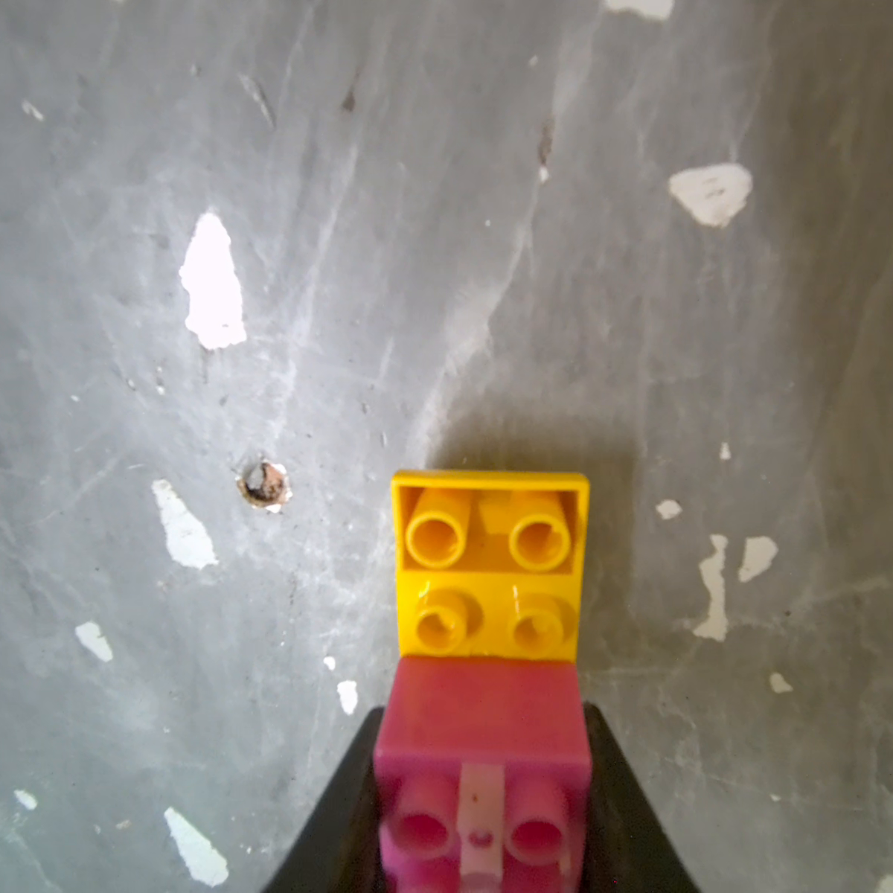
You point straight at the yellow brick @ (490, 571) after moving 2 mm to the right and 33 mm up.
The pink brick @ (481, 773) sits 24 mm from the gripper's fingertips.
Looking through the camera, the yellow brick @ (490, 571) is about 84 mm away.
